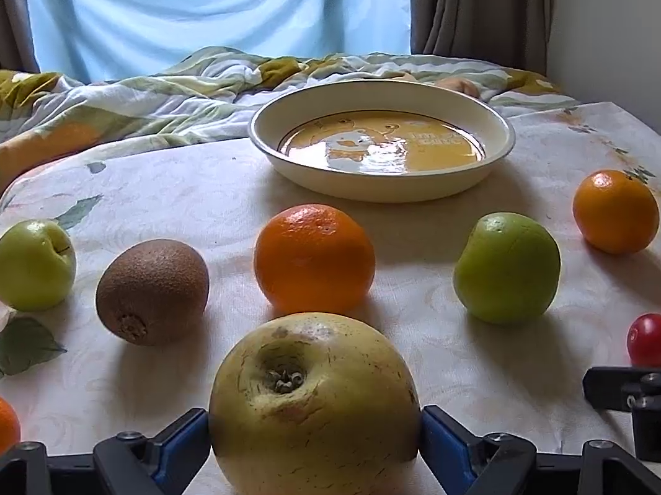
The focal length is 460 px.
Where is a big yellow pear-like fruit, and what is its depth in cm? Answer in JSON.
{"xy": [315, 414], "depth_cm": 12.1}
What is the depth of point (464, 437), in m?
0.112
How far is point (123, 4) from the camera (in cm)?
119.6
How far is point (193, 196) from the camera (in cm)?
31.8
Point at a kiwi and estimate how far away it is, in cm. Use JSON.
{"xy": [150, 299], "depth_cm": 19.4}
